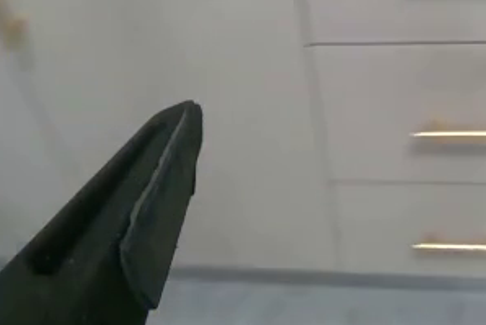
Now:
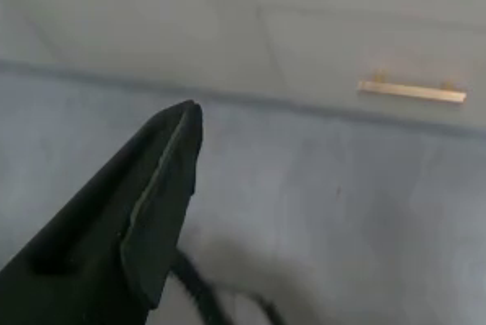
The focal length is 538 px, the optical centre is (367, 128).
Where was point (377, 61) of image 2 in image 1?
[433, 222]
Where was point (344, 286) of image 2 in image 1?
out of view
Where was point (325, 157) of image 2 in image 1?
[378, 324]
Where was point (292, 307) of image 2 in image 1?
out of view
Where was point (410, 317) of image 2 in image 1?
out of view
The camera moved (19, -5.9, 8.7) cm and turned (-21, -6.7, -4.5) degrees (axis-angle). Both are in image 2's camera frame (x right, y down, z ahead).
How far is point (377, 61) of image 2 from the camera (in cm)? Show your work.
Same point in image 1: (433, 222)
Lens distortion: small
Corrected for the turn = (433, 222) rotated by (21, 6.7, 4.5) degrees = (499, 30)
Shift in x = 499 - 377 = 122 px
Pixels from centre = 499 - 367 = 132 px
Depth = (focal length * move right - pixels from centre * move ahead) / shift = (538 * 19 - 132 * 8.7) / 122 = (10222 - 1148.4) / 122 = 9073.6 / 122 = 74.4 cm
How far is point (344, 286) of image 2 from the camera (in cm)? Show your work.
Same point in image 1: out of view, so can't triangulate
Depth by eye ~ 78.7 cm
